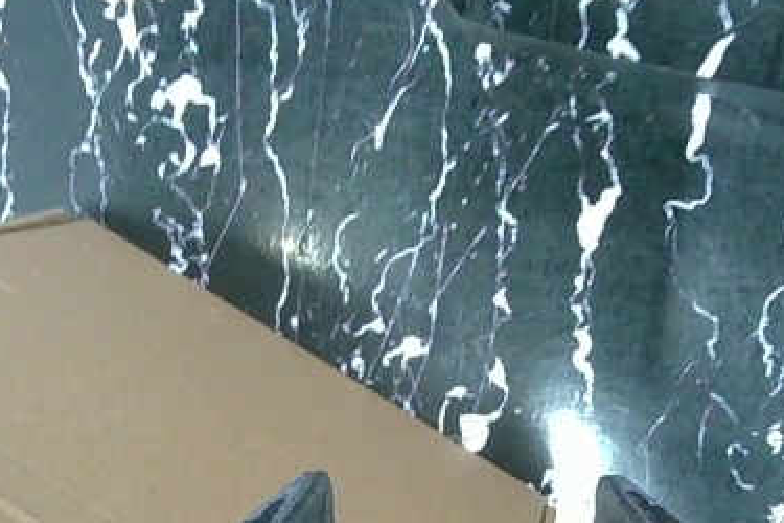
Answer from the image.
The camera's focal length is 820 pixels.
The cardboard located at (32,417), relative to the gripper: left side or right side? Left for the cardboard located at (32,417).
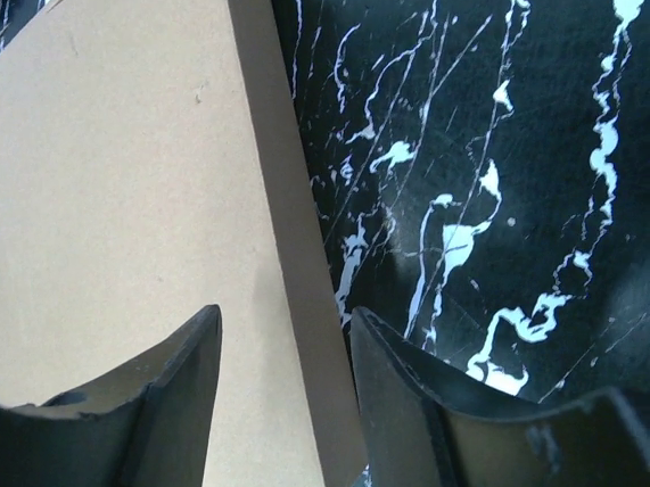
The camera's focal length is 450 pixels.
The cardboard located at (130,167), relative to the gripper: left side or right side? Left for the cardboard located at (130,167).
